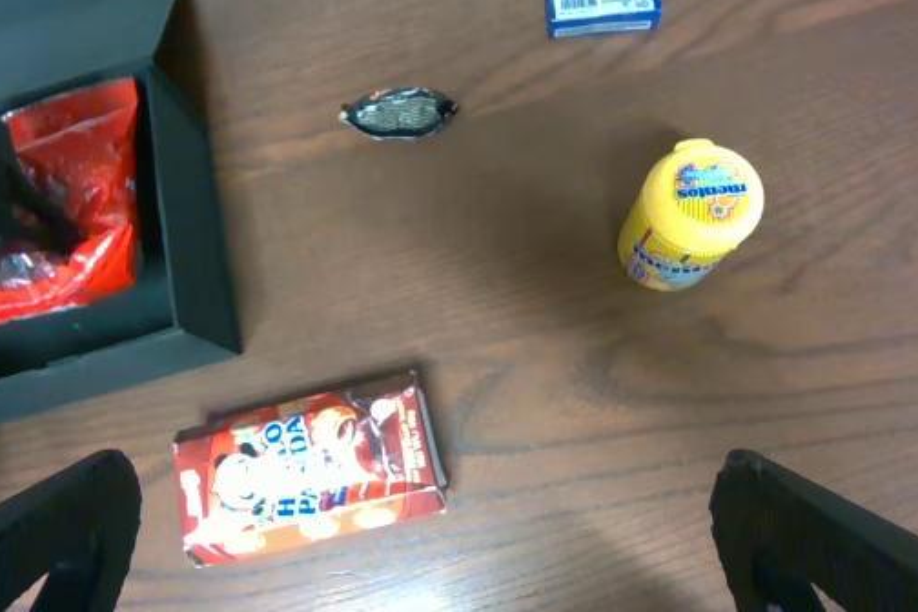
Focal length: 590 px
Operator: Would turning the camera right reduce the error in centring the yellow bottle @ (696, 210)?
Robot: yes
Operator: If a curtain were drawn across the photo starting from the left edge, would the yellow bottle @ (696, 210) be hidden before the centre is?
Robot: no
Operator: Relative to the red snack bag @ (312, 469), is steering to the right a move toward or away from it?
Robot: away from
